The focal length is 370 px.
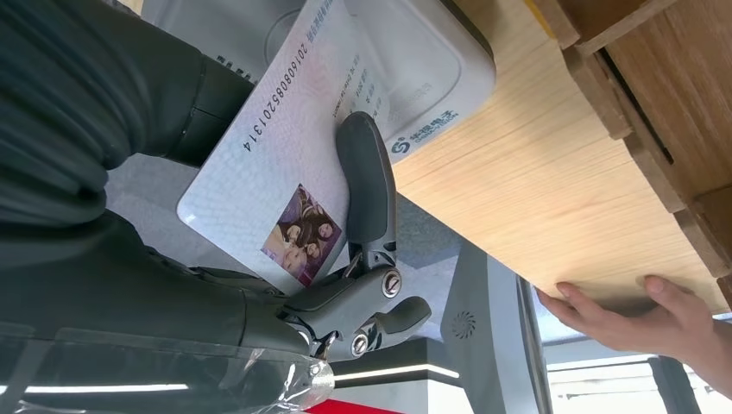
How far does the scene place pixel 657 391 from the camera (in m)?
3.015

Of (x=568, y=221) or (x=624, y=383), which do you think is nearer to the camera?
(x=568, y=221)

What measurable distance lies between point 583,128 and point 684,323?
11.13 inches

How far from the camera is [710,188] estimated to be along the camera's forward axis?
0.128 m

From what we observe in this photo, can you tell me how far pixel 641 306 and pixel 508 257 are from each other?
198mm

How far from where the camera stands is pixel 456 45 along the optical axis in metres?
0.135

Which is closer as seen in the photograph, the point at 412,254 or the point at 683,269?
the point at 683,269

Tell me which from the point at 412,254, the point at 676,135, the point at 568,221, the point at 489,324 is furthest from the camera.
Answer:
the point at 412,254

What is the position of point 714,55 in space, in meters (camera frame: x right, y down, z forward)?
(0.101, -0.045, 0.107)

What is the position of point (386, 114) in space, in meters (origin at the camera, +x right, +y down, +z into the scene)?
(0.009, -0.041, 0.156)

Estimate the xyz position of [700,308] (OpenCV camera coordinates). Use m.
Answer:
(0.317, 0.091, 0.347)

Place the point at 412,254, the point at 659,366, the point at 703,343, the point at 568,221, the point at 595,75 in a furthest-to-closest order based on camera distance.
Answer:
the point at 659,366, the point at 412,254, the point at 703,343, the point at 568,221, the point at 595,75

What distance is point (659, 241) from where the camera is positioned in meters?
0.295

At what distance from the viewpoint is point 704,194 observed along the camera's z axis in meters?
0.129

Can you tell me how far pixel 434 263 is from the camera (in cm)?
210.4

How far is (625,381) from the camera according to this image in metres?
3.152

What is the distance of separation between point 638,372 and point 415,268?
96.30 inches

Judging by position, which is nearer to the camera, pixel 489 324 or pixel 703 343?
pixel 703 343

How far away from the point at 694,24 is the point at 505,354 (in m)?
1.228

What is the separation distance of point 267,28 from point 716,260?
15.6 cm

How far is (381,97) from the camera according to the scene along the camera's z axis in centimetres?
15.0

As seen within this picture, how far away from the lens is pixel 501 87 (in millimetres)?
179
